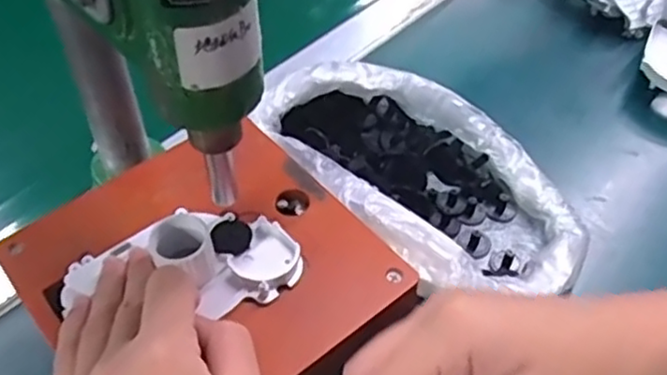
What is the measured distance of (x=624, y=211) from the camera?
44.0 cm

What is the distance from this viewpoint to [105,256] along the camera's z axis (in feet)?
1.064

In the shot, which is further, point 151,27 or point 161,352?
point 161,352

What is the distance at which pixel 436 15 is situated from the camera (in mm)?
587

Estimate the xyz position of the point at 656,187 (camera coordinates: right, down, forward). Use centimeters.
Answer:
(21.4, 0.0, 45.2)

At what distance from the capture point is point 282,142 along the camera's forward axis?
0.403m

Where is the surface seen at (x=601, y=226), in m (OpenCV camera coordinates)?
(0.169, 0.025, 0.430)

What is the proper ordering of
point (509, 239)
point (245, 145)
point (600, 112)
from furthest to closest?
point (600, 112), point (509, 239), point (245, 145)

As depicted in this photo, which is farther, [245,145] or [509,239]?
[509,239]

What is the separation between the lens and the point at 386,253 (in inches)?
13.16

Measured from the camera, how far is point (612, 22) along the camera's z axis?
21.68 inches

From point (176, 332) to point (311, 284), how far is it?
8.5cm

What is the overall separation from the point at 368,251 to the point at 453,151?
148mm

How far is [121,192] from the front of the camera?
0.356 metres

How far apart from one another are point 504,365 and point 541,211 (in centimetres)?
22.3

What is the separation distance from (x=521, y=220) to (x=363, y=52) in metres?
0.207

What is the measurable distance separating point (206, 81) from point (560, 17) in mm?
424

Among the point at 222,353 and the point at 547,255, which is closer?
the point at 222,353

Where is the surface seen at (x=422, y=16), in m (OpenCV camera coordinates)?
(0.075, -0.146, 0.581)

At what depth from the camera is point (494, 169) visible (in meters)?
0.444

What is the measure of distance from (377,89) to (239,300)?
0.624ft

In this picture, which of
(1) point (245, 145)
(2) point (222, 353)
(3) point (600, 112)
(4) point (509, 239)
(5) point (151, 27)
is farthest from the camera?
(3) point (600, 112)

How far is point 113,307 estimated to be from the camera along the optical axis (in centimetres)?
28.9
